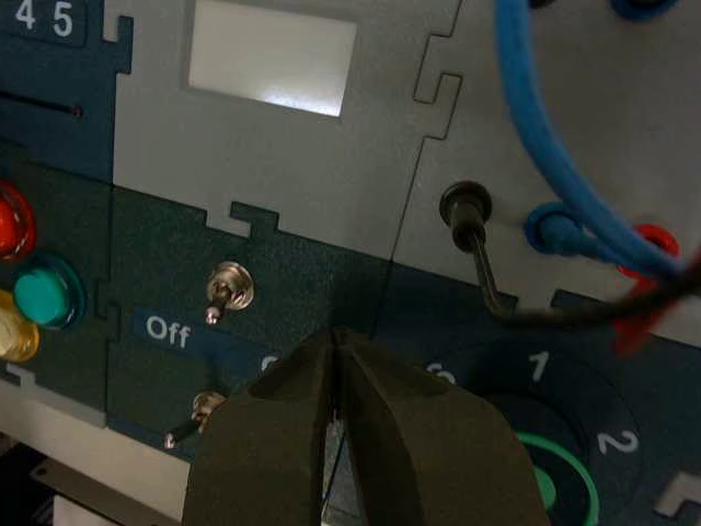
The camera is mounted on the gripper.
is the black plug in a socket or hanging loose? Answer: plugged in
please estimate depth for pixel [274, 179] Answer: Around 14.2 centimetres
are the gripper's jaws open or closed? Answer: closed, or very nearly
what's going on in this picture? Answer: a dark gripper is in front of a grey and dark blue-green control panel with toggle switches, coloured buttons, a numbered dial, a blank pale rectangle and some plugged-in cables.
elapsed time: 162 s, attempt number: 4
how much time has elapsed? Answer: 162 s have elapsed.
Tell me: the pale display at [273, 54] or pixel [425, 472], which is nearer the camera? Answer: Pixel [425, 472]
